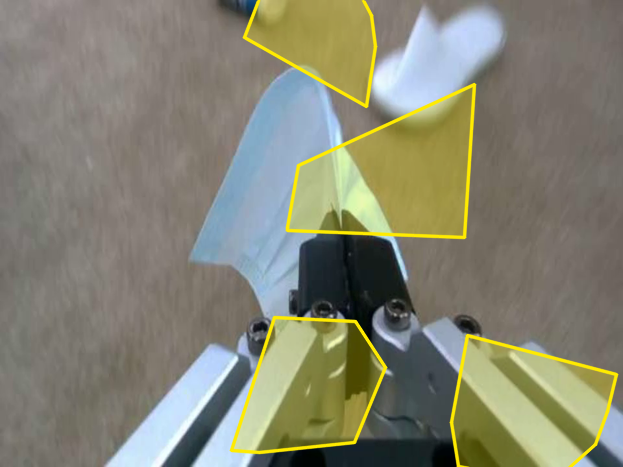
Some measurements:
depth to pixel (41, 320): 0.283 meters
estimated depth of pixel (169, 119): 0.397 meters
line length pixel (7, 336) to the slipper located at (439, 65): 0.528 meters
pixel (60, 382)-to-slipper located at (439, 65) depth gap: 0.161 meters
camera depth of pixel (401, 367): 0.088 meters
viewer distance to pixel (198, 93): 0.421 meters
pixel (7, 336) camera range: 0.275 meters
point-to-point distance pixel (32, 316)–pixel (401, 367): 0.346 meters
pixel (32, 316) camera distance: 0.284 meters
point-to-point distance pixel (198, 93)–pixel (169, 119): 0.050 meters
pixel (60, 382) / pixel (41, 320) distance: 0.054 meters
